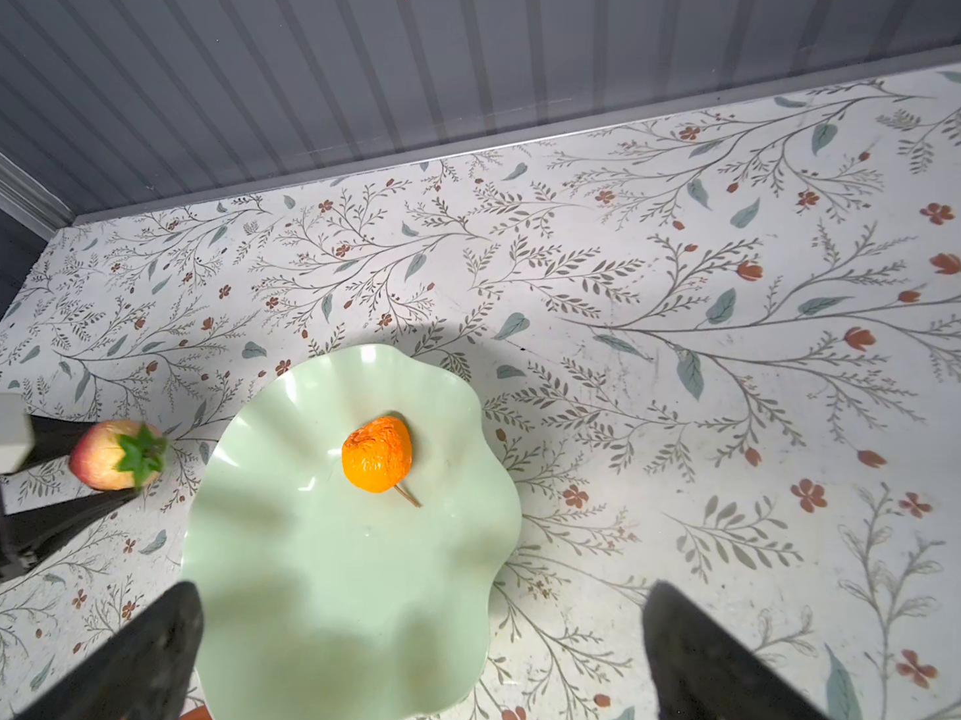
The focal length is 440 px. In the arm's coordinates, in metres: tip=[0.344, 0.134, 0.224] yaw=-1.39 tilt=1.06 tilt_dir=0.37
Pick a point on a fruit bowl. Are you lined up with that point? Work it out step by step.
Fruit bowl: at (343, 580)
Going straight down, the gripper lands at: (528, 635)
Gap right in the picture: about -0.125 m
Gap up in the picture: about 0.033 m
Picture right, in the arm's axes = (cos(yaw), sin(yaw)) = (cos(-1.39), sin(-1.39)) = (0.180, -0.984)
Picture up, in the arm's axes = (-sin(yaw), cos(yaw)) = (0.984, 0.180)
Move = gap right * picture right + gap up * picture up = -0.125 * (0.180, -0.984) + 0.033 * (0.984, 0.180) = (0.010, 0.129) m
Goal = tip + move = (0.344, 0.134) + (0.010, 0.129) = (0.354, 0.263) m
Length of the move = sqrt(0.010^2 + 0.129^2) = 0.129 m
Lined up (within 0.02 m)? 0.129 >= 0.02, so no
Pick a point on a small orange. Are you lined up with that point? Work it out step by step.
Small orange: at (378, 445)
Going straight down, the gripper lands at: (528, 635)
Gap right in the picture: about -0.083 m
Gap up in the picture: about 0.104 m
Picture right, in the arm's axes = (cos(yaw), sin(yaw)) = (cos(-1.39), sin(-1.39)) = (0.180, -0.984)
Picture up, in the arm's axes = (-sin(yaw), cos(yaw)) = (0.984, 0.180)
Move = gap right * picture right + gap up * picture up = -0.083 * (0.180, -0.984) + 0.104 * (0.984, 0.180) = (0.087, 0.100) m
Goal = tip + move = (0.344, 0.134) + (0.087, 0.100) = (0.431, 0.234) m
Length of the move = sqrt(0.087^2 + 0.100^2) = 0.133 m
Lined up (within 0.02 m)? 0.133 >= 0.02, so no
